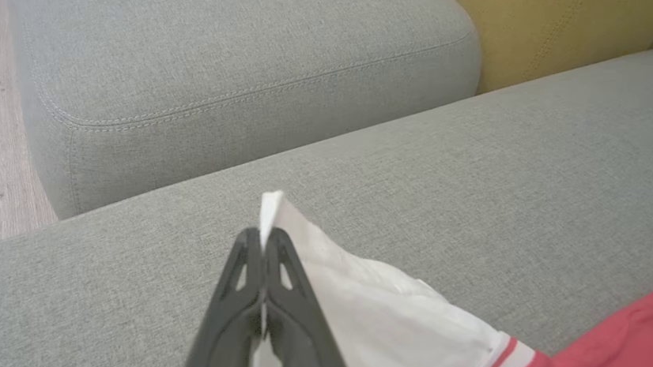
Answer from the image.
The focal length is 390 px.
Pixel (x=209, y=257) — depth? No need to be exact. 22 centimeters
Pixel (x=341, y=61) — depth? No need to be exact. 43 centimeters
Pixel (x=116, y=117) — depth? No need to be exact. 33 centimeters
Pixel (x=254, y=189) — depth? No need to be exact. 26 centimeters
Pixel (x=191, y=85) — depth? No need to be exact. 36 centimeters
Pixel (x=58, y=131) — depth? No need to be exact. 33 centimeters
